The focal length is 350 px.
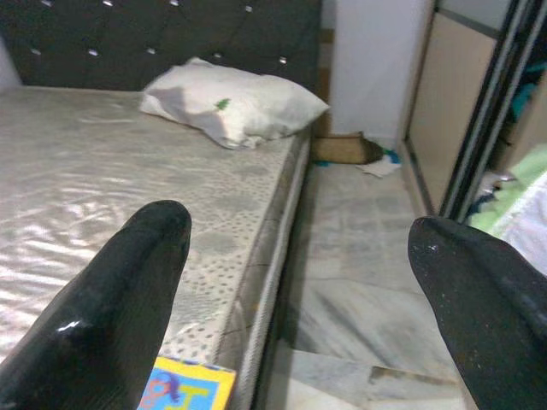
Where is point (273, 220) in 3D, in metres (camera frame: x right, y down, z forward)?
(-0.008, 0.036, 0.792)

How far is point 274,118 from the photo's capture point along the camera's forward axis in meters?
1.066

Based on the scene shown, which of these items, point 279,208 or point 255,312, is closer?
point 255,312

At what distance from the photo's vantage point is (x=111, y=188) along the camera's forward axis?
0.868 m

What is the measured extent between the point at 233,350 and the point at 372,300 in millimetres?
674

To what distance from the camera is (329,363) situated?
920 millimetres

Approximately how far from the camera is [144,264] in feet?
0.229

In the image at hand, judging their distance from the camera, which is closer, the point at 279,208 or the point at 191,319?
the point at 191,319

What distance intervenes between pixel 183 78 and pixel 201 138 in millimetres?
248

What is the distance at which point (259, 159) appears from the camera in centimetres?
99.2

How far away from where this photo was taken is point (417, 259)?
0.098 meters

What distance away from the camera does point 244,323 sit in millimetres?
578

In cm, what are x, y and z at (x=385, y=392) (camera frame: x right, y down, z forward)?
(26.9, 46.3, 86.3)

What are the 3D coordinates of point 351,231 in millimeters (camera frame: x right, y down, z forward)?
(291, 101, 1362)

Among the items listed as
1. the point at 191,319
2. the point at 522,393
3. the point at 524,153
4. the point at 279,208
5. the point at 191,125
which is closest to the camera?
the point at 522,393

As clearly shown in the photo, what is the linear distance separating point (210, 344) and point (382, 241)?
944 millimetres

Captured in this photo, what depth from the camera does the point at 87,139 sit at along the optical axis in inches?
44.33

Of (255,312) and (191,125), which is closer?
(255,312)

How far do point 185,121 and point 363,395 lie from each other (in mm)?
963

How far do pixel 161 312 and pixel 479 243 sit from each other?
0.073 m

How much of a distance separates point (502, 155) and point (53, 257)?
121.6 cm

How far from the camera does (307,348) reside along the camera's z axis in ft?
3.124

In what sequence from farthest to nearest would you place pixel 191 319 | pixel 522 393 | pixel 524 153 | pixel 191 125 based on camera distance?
pixel 191 125, pixel 524 153, pixel 191 319, pixel 522 393
